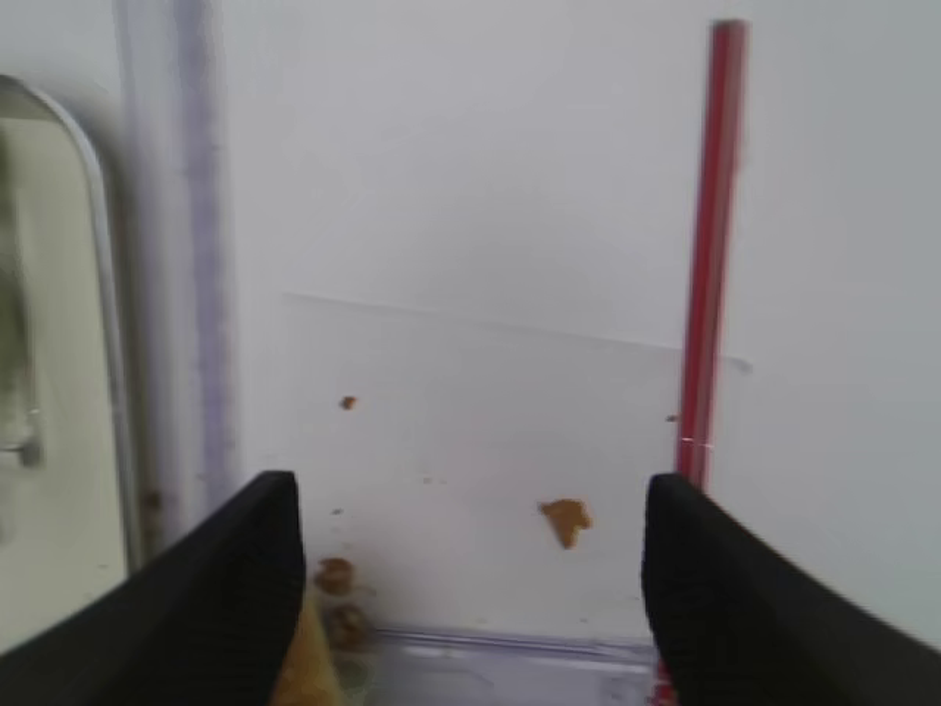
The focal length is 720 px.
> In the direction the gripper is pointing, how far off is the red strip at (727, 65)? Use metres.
Estimated 0.138 m.
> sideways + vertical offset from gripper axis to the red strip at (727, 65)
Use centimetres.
It's 7.9 cm right and 6.8 cm up in the gripper's frame.
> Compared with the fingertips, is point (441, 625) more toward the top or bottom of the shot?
Point (441, 625) is closer to the bottom edge than the fingertips.
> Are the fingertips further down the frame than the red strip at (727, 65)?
Yes.
